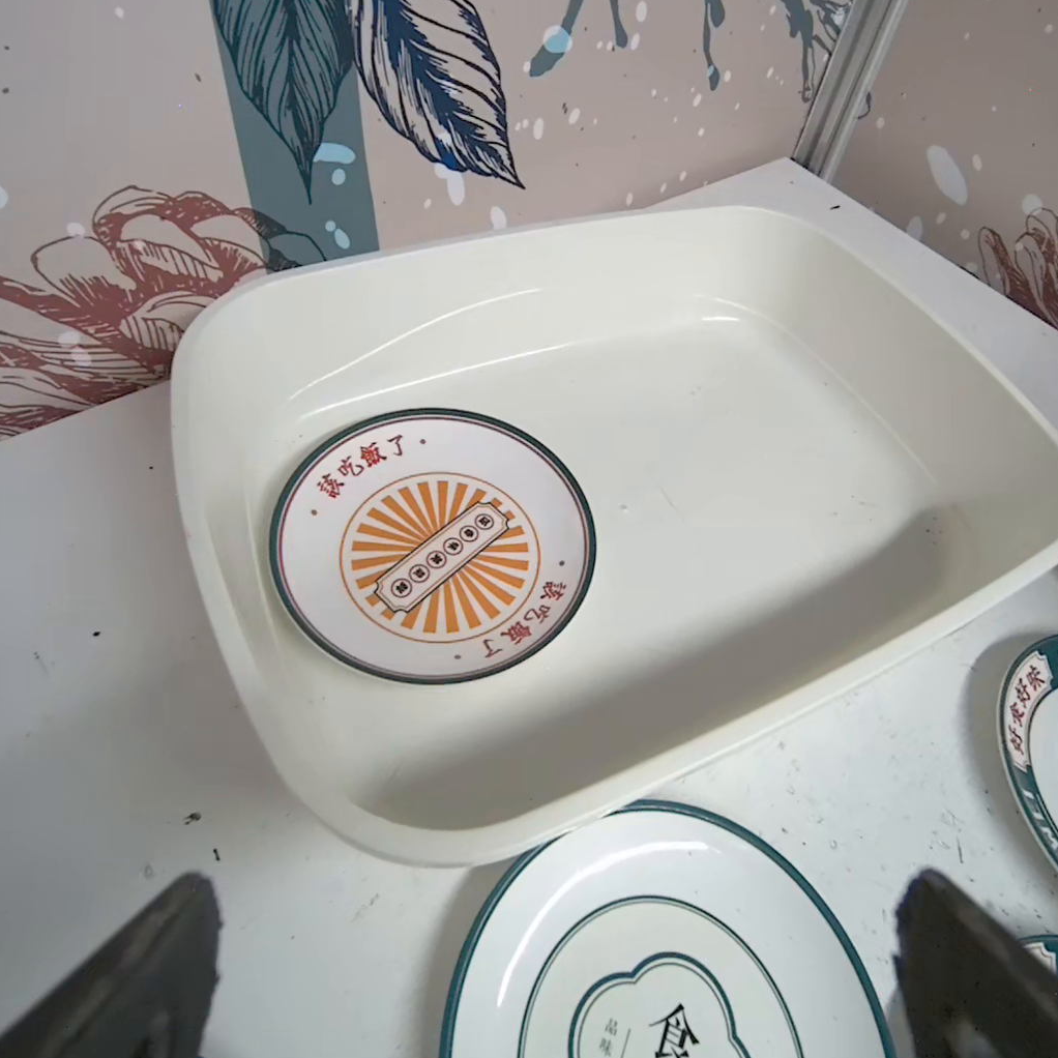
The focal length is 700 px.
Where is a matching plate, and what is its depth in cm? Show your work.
Pixel: (659, 991)
Edges: (456, 970), (864, 970)
Size in pixels = 864 - 456 = 408 px
Actual size ≈ 17.2 cm
Depth = focal length · actual size / size in pixels = 700 · 17.2 / 408 = 29.5 cm
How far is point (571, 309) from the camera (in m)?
0.510
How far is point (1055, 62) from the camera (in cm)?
62.9
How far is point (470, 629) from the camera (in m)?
0.366
